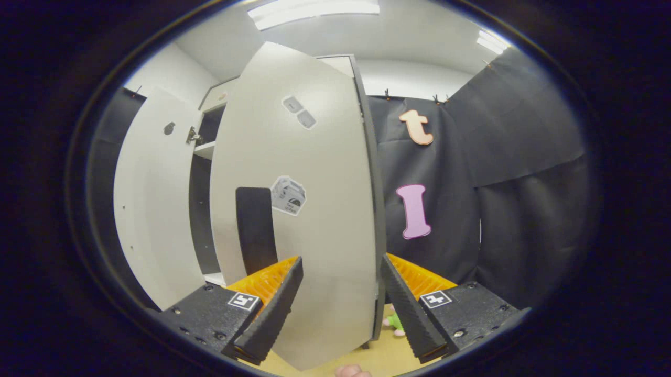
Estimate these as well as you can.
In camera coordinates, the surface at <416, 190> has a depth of 797 millimeters.
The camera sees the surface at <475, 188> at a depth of 738 millimeters.
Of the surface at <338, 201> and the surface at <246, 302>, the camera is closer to the surface at <246, 302>.
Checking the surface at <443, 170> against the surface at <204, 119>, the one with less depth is the surface at <204, 119>.
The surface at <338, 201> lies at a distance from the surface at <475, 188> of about 936 millimeters.
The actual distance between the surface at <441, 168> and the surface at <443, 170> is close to 20 millimeters.
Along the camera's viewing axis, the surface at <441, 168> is 810 millimeters out.
